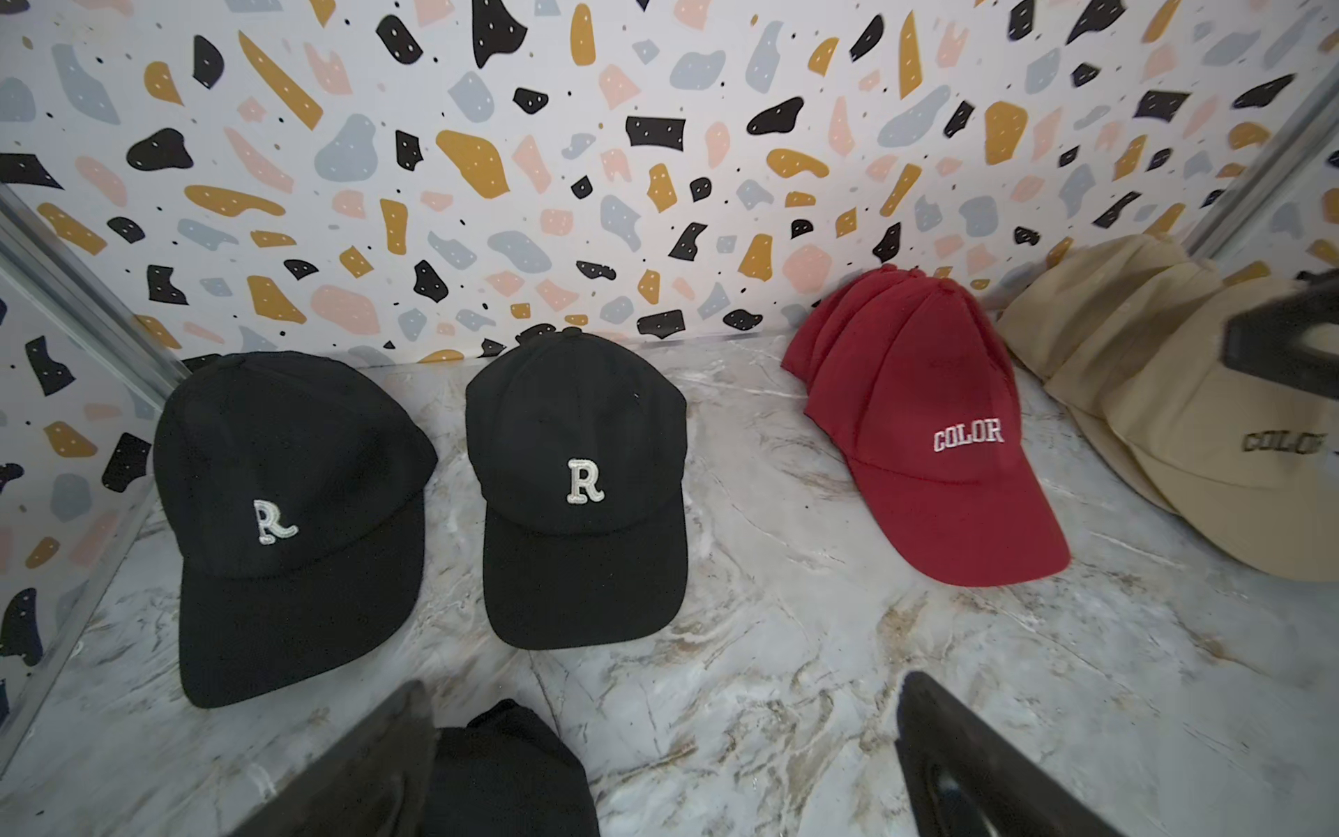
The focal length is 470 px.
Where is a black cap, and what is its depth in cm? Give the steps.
Location: (295, 463)
Endpoints: (281, 352), (321, 672)
Size in pixels = √((321 − 281)² + (672 − 352)²) = 322 px
True size ≈ 22.6 cm
Depth = focal length × true size / size in pixels = 470 × 22.6 / 322 = 33.0 cm
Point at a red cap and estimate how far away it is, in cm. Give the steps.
Location: (913, 393)
Endpoints: (863, 496), (1017, 396)
Size in pixels = √((1017 − 863)² + (496 − 396)²) = 184 px
True size ≈ 15.9 cm
Depth = focal length × true size / size in pixels = 470 × 15.9 / 184 = 40.6 cm
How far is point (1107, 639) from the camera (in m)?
0.34
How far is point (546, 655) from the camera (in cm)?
33.3
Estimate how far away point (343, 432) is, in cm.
35.4
